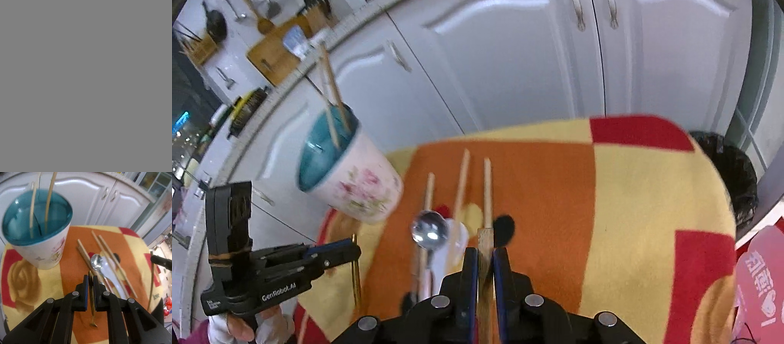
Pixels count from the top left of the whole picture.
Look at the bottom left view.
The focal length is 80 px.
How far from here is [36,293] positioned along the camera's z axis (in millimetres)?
144

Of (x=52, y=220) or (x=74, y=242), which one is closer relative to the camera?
(x=52, y=220)

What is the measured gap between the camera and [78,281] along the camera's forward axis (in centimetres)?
18.2

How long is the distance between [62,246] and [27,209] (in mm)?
111

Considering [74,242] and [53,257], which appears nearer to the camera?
[53,257]

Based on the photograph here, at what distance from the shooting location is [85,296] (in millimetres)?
75

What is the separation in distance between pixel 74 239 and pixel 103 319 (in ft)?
0.756

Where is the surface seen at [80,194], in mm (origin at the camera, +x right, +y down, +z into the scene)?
(-36, -385, 389)

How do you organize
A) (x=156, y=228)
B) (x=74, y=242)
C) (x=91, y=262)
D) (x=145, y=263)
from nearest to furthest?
(x=91, y=262) < (x=74, y=242) < (x=145, y=263) < (x=156, y=228)

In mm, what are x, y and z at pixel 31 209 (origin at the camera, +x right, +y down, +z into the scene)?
(-105, -91, 108)

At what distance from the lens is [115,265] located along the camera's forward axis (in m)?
0.229

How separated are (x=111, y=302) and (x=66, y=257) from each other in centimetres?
16.5

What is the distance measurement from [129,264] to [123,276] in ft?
0.178

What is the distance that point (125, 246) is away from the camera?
0.284m

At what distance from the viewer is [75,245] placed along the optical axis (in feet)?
0.754

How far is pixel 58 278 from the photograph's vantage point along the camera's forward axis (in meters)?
0.174

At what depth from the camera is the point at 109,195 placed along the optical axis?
0.416 m
